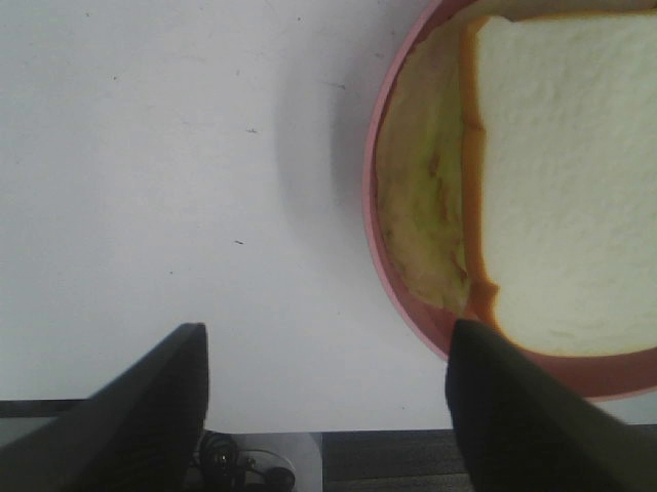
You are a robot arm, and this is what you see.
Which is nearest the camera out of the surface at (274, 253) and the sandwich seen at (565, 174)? The sandwich seen at (565, 174) is the nearer one.
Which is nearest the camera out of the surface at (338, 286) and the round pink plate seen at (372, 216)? The round pink plate seen at (372, 216) is the nearer one.
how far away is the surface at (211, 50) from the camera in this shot The depth is 22.4 cm.
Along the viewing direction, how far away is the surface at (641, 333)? 21.0 cm from the camera.
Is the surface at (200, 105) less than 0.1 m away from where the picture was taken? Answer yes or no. No
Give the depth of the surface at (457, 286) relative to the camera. 24.2 cm or so.
